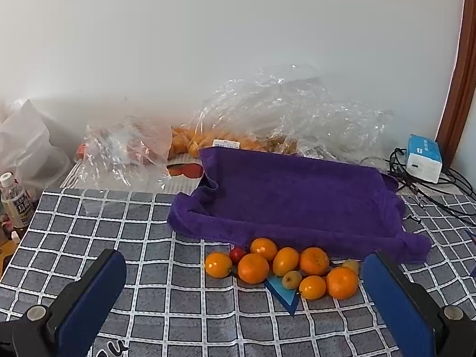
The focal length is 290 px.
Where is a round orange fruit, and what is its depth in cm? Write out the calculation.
Location: (253, 268)
Endpoints: (237, 268), (269, 268)
Apparent size = 269 - 237 = 32 px
Physical size: about 4.0 cm
Distance = focal length * physical size / apparent size = 290 * 4.0 / 32 = 36.2 cm
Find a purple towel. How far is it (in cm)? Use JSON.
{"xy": [300, 203], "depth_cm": 48.1}
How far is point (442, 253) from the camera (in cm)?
36.9
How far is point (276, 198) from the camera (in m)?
0.486
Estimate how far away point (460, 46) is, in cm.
56.3
